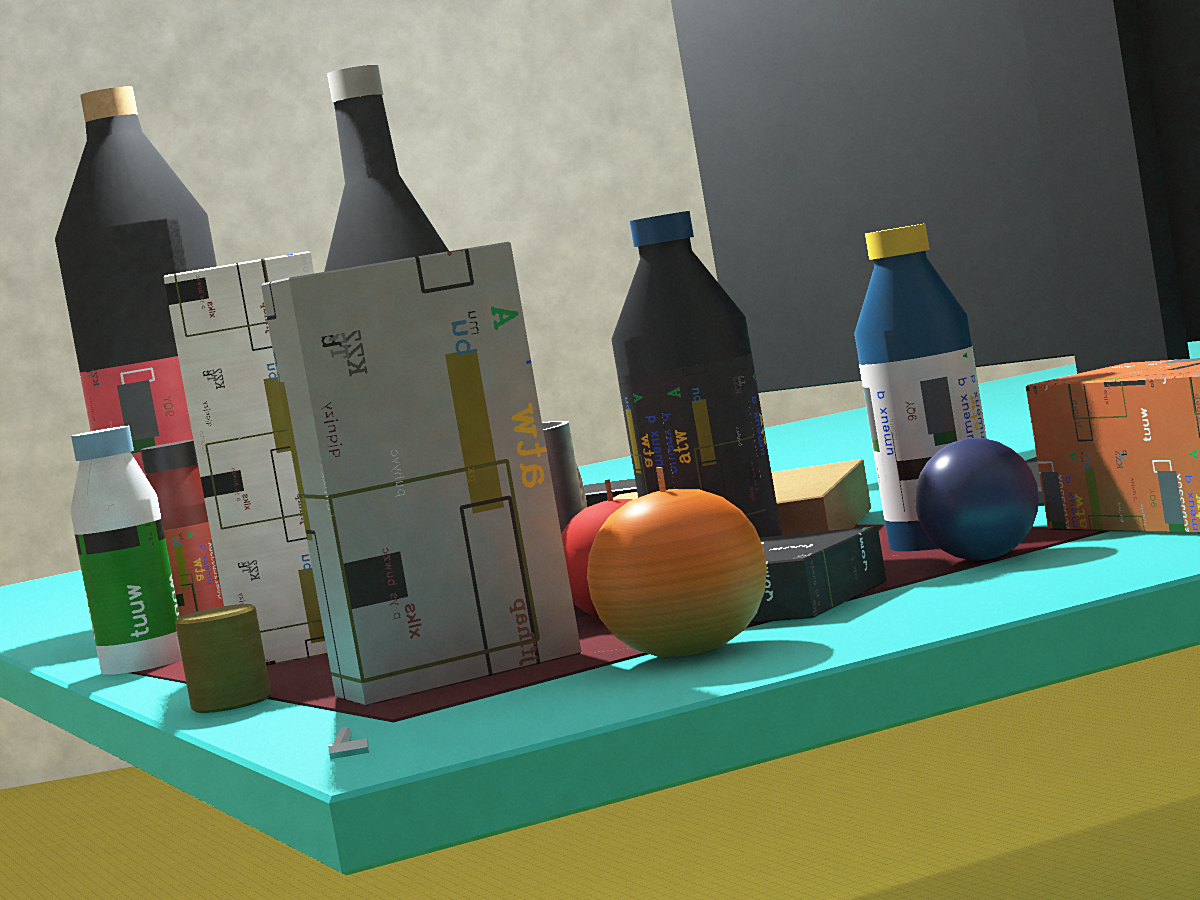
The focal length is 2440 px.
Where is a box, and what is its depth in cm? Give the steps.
Location: (421, 471)
Edges: (385, 262), (461, 682)
Size in pixels = √((461 − 385)² + (682 − 262)²) = 427 px
True size ≈ 18.0 cm
Depth = focal length × true size ÷ size in pixels = 2440 × 18.0 ÷ 427 = 102.9 cm
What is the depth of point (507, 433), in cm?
104.2
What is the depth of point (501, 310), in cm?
104.1
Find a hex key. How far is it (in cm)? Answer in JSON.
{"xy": [346, 745], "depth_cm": 91.6}
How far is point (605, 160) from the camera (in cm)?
447.2
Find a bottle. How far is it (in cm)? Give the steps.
Location: (913, 374)
Edges: (865, 396), (976, 378)
Size in pixels = √((976 − 865)² + (396 − 378)²) = 112 px
True size ≈ 5.5 cm
Depth = focal length × true size ÷ size in pixels = 2440 × 5.5 ÷ 112 = 119.8 cm
